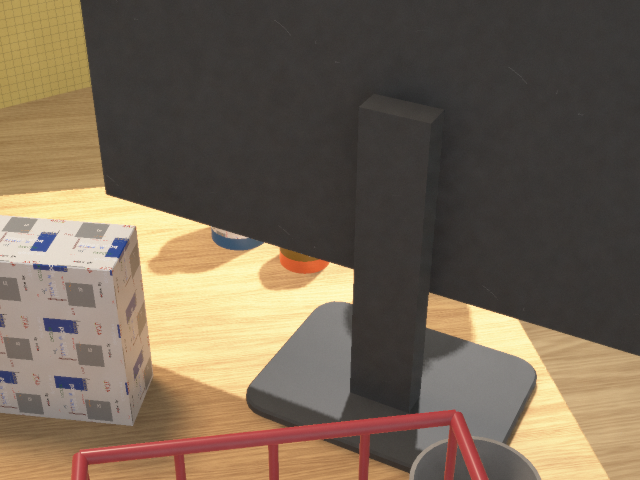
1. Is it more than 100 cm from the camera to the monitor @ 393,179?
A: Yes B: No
B: No
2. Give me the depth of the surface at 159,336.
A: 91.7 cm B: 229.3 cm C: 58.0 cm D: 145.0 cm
A: 91.7 cm
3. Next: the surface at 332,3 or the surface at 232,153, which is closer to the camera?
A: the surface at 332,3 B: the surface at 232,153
A: the surface at 332,3
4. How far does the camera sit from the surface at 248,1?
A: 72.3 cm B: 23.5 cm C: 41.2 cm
A: 72.3 cm
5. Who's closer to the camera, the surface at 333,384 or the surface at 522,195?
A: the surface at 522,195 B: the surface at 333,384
A: the surface at 522,195
